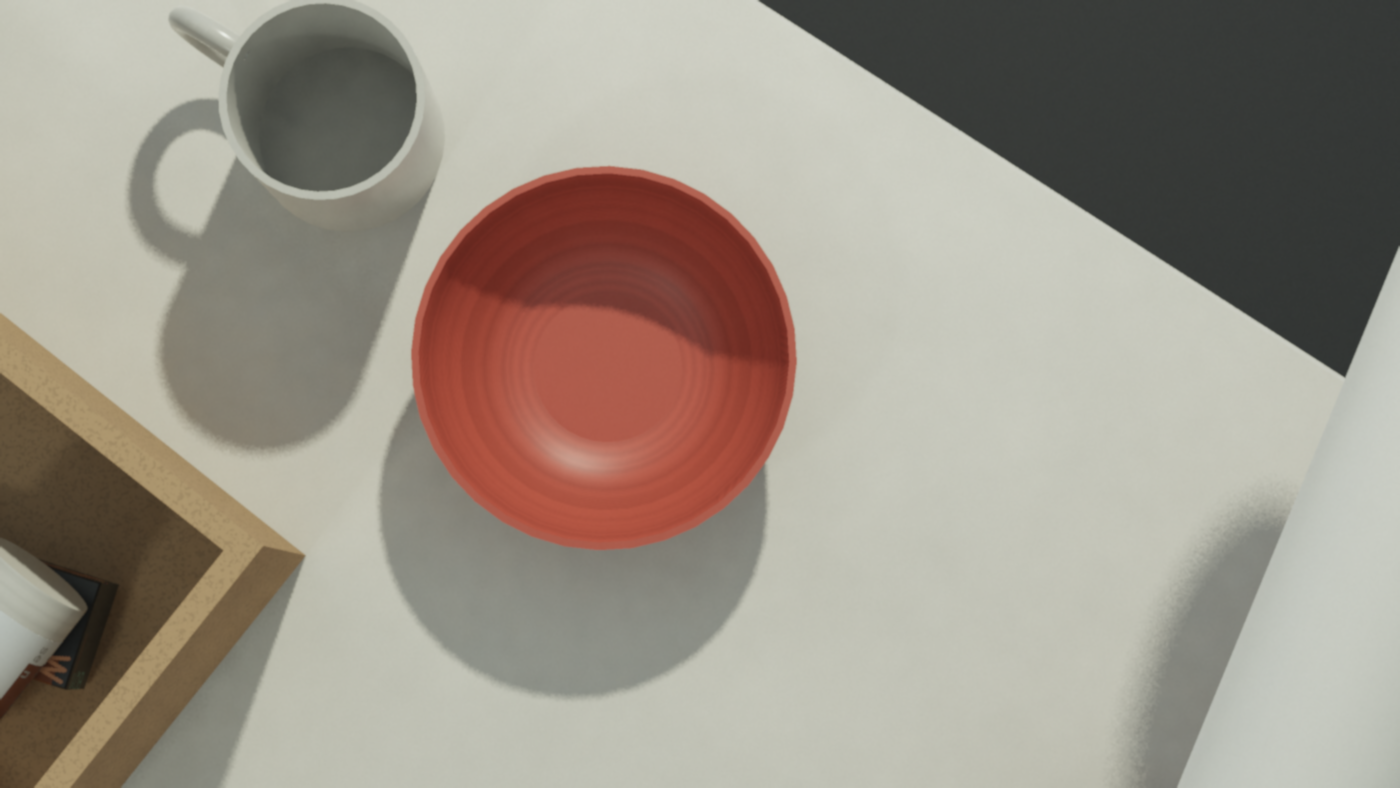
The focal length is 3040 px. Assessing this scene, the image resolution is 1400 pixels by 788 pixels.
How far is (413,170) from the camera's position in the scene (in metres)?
1.184

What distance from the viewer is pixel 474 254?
1201mm

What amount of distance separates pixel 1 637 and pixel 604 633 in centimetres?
23.9

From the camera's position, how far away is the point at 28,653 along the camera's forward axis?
1.144 metres

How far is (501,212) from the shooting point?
1.192 meters

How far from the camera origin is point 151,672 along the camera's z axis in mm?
1104

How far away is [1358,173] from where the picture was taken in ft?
7.106

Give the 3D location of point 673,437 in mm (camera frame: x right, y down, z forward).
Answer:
(-11, 18, 1226)

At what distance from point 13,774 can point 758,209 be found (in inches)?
14.79

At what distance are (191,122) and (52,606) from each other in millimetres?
219

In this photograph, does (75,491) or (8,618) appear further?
(75,491)

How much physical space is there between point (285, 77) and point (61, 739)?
282 millimetres

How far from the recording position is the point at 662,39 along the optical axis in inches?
49.01

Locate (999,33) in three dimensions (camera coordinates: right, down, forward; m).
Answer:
(0.214, -0.257, 2.174)

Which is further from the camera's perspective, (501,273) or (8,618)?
(501,273)

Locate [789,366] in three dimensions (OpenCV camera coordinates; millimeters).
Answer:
(35, -11, 1181)

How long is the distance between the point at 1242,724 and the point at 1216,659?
2.272ft

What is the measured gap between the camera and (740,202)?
1.239 meters

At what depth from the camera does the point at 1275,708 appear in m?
0.538

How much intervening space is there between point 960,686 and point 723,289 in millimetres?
186
